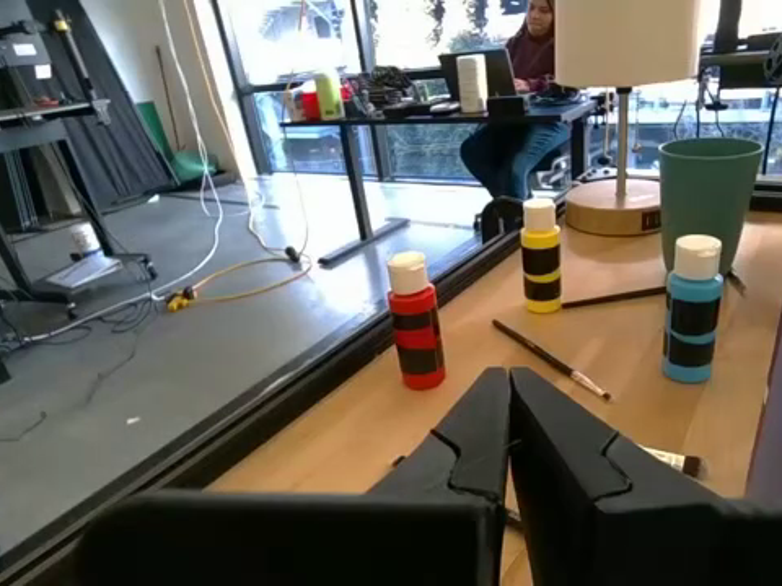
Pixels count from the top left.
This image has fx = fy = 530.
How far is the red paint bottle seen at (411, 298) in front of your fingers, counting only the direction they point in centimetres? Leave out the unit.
24.3

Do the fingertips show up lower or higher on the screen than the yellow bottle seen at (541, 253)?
Lower

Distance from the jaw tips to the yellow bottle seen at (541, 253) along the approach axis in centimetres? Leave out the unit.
34.1

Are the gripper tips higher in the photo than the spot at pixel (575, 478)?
Yes

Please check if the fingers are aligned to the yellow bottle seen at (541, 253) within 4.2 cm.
No

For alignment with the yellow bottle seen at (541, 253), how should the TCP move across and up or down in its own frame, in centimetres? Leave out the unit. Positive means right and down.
(6.3, 6.2)

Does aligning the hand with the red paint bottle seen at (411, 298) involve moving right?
No

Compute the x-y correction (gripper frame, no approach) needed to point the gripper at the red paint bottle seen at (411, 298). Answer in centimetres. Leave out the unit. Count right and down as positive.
(-4.1, 6.8)

